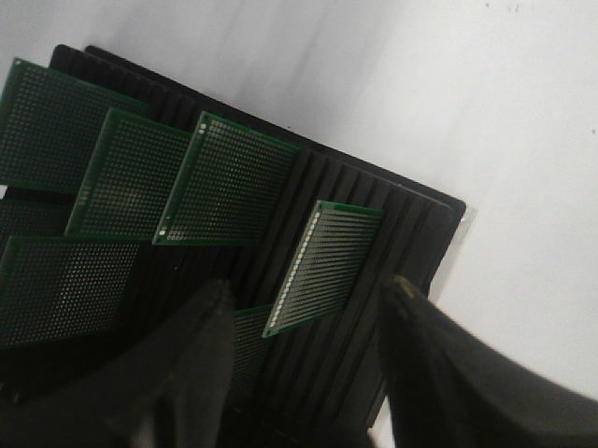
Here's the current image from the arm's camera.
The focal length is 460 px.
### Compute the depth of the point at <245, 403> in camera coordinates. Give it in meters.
0.267 m.

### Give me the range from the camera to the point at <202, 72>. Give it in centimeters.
30.4 cm.

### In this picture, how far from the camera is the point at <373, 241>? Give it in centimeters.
24.5 cm.

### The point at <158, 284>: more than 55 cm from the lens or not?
No.

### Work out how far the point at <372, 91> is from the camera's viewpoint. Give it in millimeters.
282 mm.

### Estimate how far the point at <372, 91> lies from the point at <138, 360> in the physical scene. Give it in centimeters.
23.5 cm.

